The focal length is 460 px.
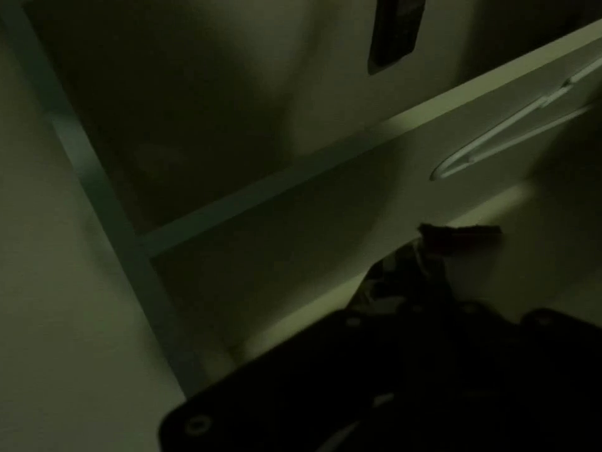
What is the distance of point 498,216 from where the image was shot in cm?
68.8

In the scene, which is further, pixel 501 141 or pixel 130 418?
pixel 130 418

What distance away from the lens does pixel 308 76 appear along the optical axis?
1.688 feet

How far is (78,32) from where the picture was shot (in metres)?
0.342

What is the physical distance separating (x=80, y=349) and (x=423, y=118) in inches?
20.87

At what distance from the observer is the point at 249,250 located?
31.2 centimetres

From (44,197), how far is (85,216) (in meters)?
0.068

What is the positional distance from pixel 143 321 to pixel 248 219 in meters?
0.420

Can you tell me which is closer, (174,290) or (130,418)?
(174,290)

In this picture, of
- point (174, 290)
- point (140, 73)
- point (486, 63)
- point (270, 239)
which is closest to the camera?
point (174, 290)

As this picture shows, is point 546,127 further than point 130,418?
No

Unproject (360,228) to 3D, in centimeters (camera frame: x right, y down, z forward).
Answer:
(5.5, 0.2, 41.9)

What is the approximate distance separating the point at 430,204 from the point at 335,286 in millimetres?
193

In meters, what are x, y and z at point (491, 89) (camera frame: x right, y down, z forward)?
(0.124, -0.089, 0.291)

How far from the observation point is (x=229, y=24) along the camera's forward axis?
1.319ft

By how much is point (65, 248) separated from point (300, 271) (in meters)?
0.377

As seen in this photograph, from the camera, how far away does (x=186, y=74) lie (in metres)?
0.428

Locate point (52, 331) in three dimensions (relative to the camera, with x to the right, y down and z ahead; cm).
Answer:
(-31.3, 13.4, 61.0)

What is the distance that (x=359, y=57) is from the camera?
530mm

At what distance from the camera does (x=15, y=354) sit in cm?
59.7

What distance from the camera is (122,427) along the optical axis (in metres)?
0.574

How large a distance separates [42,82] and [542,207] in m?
0.672

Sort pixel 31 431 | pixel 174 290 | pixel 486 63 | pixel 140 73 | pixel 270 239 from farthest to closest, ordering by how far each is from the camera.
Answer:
pixel 486 63, pixel 31 431, pixel 140 73, pixel 270 239, pixel 174 290
